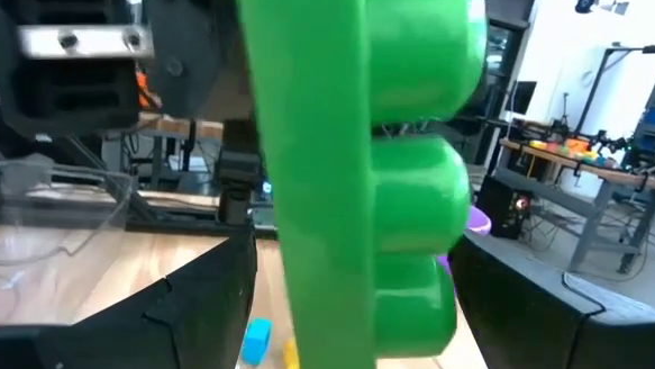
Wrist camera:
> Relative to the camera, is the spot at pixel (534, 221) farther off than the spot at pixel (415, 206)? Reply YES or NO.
YES.
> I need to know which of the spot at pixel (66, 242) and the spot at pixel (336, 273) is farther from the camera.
The spot at pixel (66, 242).
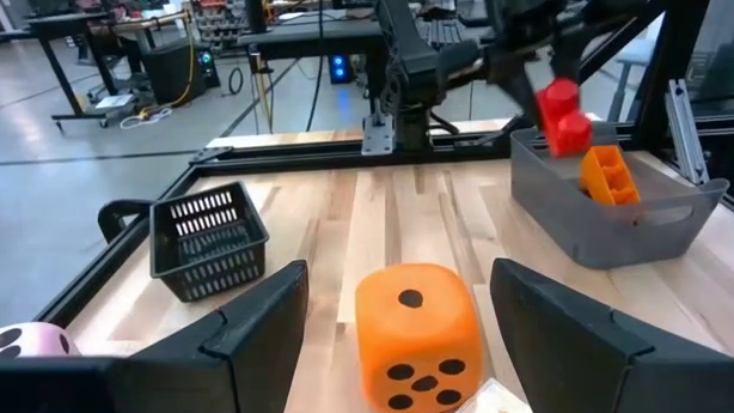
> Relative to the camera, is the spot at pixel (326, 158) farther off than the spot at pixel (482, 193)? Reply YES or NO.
YES.
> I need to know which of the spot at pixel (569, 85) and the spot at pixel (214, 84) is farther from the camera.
The spot at pixel (214, 84).
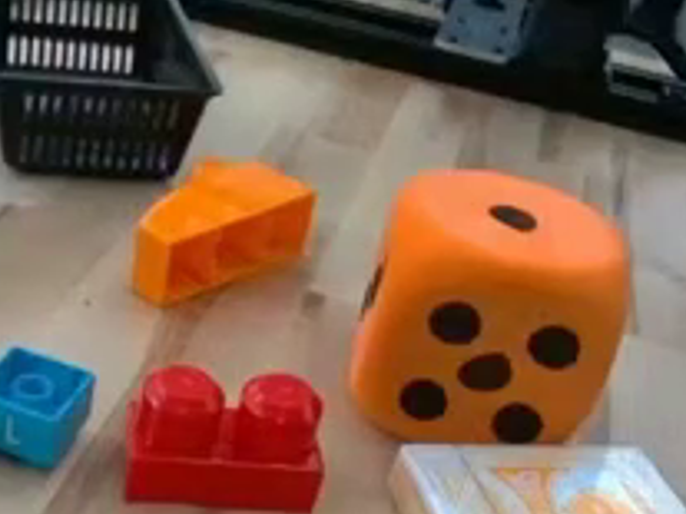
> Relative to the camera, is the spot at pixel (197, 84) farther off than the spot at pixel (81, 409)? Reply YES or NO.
YES.
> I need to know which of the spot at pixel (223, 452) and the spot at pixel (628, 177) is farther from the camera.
The spot at pixel (628, 177).
